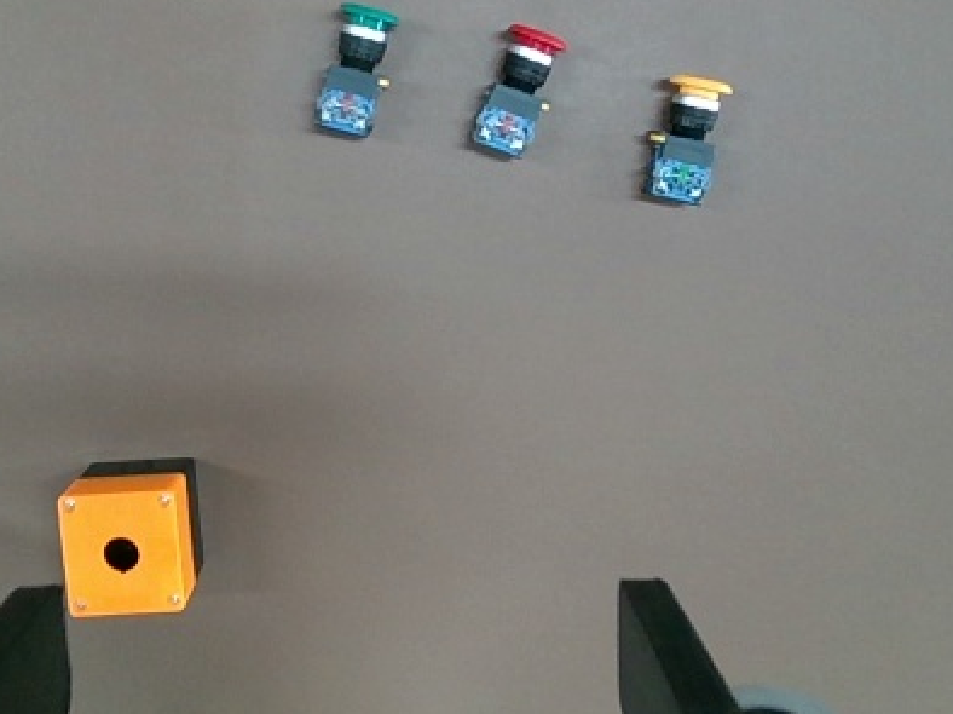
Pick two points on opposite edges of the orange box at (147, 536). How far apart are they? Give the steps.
Real size ≈ 8.4 cm
Edge pixels: (60, 543), (200, 532)
Size in pixels = √((200 - 60)² + (543 - 532)²) = 140 px
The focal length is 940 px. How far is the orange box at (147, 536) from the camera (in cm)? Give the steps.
Distance from the camera = focal length · real size / size in pixels = 940 · 8.4 / 140 = 56.4 cm
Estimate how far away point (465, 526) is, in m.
0.63
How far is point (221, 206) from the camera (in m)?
0.60
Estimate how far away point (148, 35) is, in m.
0.59
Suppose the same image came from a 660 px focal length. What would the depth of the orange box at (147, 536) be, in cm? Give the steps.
Distance from the camera = focal length · real size / size in pixels = 660 · 8.4 / 140 = 39.6 cm
